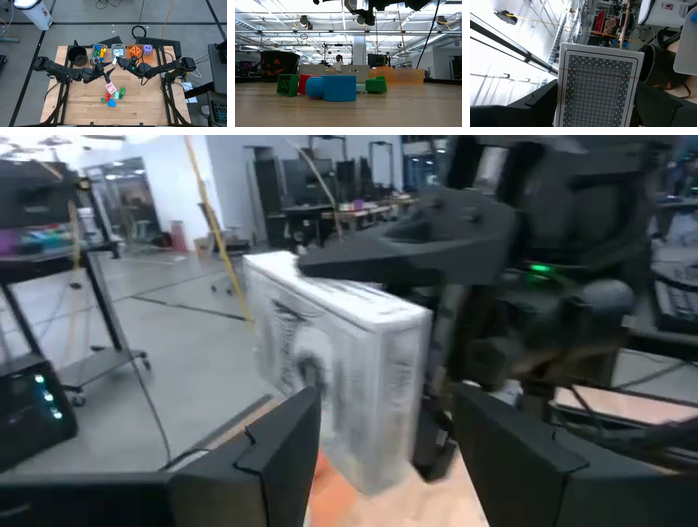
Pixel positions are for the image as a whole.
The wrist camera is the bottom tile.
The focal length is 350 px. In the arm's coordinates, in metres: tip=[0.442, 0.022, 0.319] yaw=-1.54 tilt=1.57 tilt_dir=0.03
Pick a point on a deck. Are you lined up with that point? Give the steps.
Deck: pixel (349, 375)
Going straight down, the gripper lands at: (384, 396)
Offset right in the picture ≈ -0.010 m
Offset up in the picture ≈ 0.005 m
Picture right, in the arm's axes = (cos(yaw), sin(yaw)) = (cos(-1.54), sin(-1.54)) = (0.031, -1.000)
Picture up, in the arm's axes = (-sin(yaw), cos(yaw)) = (1.000, 0.031)
Move = offset right × picture right + offset up × picture up = -0.010 × (0.031, -1.000) + 0.005 × (1.000, 0.031) = (0.005, 0.010) m
Target = tip + move = (0.442, 0.022) + (0.005, 0.010) = (0.447, 0.032) m
Length of the move = √(0.005² + 0.010²) = 0.011 m
Lined up (within 0.02 m)? 0.011 < 0.02, so yes
